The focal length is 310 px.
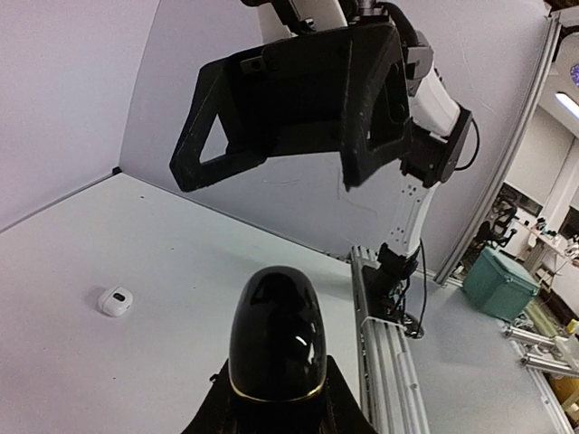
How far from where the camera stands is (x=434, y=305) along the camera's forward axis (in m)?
0.744

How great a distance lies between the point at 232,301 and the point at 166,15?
2.408ft

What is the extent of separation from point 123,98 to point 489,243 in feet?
15.987

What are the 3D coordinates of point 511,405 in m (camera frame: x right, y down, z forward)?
(0.499, 0.419, 0.441)

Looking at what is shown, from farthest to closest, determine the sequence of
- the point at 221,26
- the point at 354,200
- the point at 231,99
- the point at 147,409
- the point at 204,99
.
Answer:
the point at 354,200, the point at 221,26, the point at 147,409, the point at 231,99, the point at 204,99

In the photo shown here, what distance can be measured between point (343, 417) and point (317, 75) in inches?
6.02

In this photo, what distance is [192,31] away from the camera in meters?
0.686

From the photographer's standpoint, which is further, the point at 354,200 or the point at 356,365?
the point at 354,200

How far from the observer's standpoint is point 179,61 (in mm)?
720

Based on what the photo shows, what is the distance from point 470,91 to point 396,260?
500mm

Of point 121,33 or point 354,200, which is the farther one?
point 354,200

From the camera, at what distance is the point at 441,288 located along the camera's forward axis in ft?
2.776

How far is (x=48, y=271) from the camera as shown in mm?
406

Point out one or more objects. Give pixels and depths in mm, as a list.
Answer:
- glossy black case (276, 334): 65 mm

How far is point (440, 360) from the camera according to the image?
53.7 centimetres

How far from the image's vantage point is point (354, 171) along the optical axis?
0.096 meters

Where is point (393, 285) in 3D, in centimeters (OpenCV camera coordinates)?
(25.8, 16.9, 65.8)

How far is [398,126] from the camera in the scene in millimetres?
139
